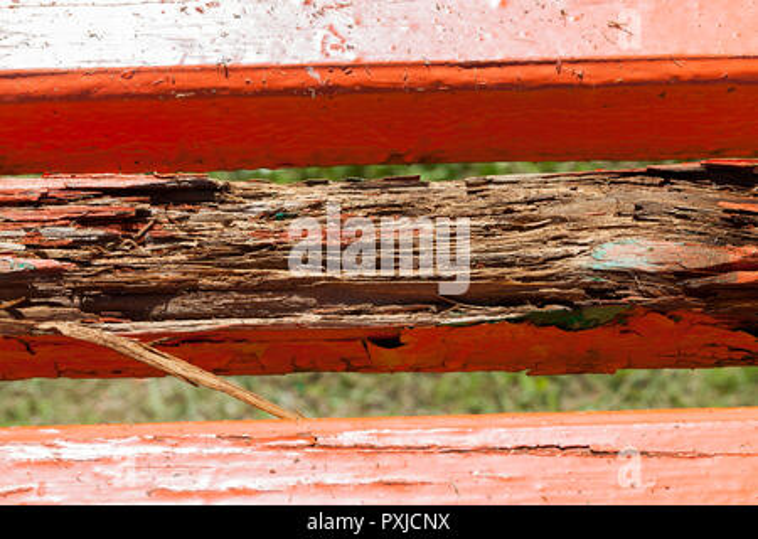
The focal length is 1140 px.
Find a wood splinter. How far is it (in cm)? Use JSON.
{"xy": [167, 362], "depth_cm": 41.9}
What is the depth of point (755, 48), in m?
0.398
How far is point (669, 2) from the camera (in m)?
0.403
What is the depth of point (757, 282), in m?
0.411
